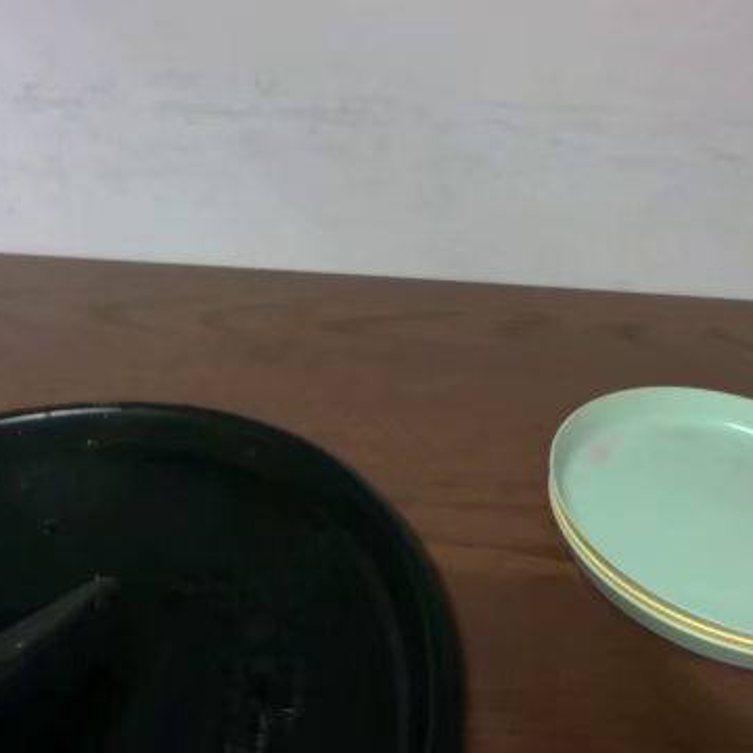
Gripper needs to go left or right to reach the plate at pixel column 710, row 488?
right
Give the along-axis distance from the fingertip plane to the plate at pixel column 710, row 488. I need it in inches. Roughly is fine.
9
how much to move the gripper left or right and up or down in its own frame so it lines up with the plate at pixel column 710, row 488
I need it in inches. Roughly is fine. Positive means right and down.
[5, 5]
